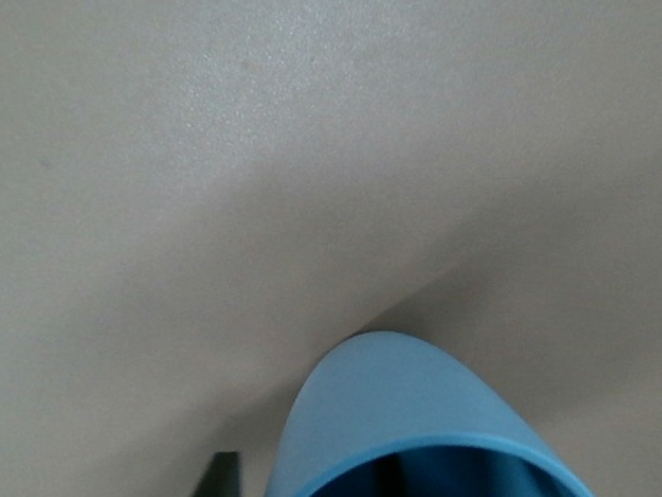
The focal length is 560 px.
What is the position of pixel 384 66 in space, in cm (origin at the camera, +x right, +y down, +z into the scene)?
(1.8, -6.2, 19.3)

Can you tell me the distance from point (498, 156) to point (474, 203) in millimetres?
19

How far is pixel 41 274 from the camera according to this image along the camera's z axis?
7.97 inches

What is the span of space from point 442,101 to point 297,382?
116mm

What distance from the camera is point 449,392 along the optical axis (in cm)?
15.0

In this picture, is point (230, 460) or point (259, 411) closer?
point (230, 460)

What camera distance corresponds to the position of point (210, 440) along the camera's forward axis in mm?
215

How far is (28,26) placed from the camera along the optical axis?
18.8 centimetres

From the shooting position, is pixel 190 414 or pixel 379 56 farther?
pixel 190 414

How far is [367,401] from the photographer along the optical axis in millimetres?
150

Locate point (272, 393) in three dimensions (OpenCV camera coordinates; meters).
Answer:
(-0.022, 0.056, 0.212)

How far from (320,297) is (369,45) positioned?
0.295ft

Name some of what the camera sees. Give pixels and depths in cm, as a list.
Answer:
- blue cup (379, 412): 14.0 cm

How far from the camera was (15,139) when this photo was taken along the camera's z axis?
194 millimetres

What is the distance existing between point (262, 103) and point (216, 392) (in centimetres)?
10.8

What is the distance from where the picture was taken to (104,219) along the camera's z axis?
0.655ft

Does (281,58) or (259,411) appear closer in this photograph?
(281,58)

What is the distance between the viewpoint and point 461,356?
0.21 m
